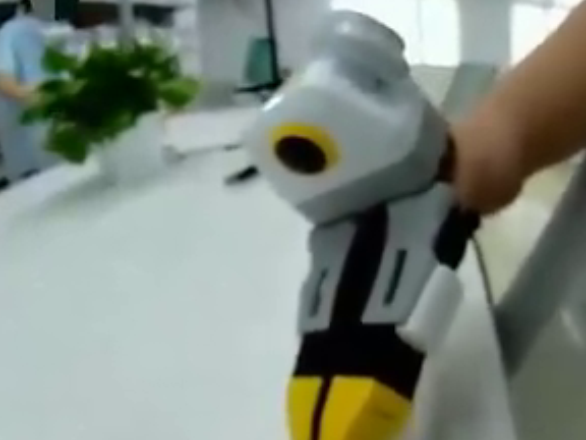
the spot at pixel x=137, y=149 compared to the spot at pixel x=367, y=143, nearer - The spot at pixel x=367, y=143.
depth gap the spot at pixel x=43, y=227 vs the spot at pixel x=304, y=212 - 43.2 cm.
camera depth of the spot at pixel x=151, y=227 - 54.5 cm.
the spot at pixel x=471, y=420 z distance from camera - 20.4 cm.
